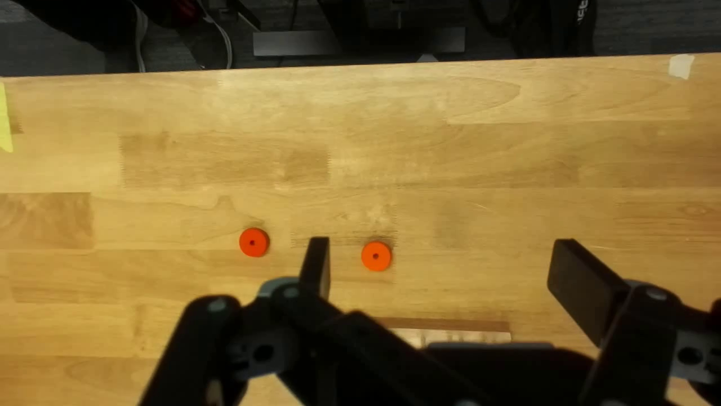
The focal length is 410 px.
**Estimate the camera's range to the spot at pixel x=43, y=374. (in millimeters) A rough figure will do. Number only.**
586

**Is the spot at pixel x=67, y=144 at a shallower depth than the spot at pixel x=476, y=33?**
Yes.

**Estimate depth: the spot at pixel x=87, y=60. (in millimeters) A rough figure will do. Number only.**
1336

**From this vantage point, how far off is the spot at pixel x=397, y=263? (in millimeters) A rough figure will do. Number only.**
519

**Estimate the distance between the camera and the spot at pixel x=655, y=167. (in millimeters) A rough figure will do. Number only.**
476

**Using depth, how far is the spot at pixel x=476, y=33 from the spot at pixel x=43, y=374? (in millimeters) A rough figure will do. Number only.**
1255

**Find the depth of the spot at pixel x=248, y=283. (in millimeters) A rough figure will do. Number only.**
539

**Length of the straight line joining the spot at pixel x=397, y=263 and the spot at pixel x=67, y=144? (in millimeters) A rough figure will do. Number only.**
453

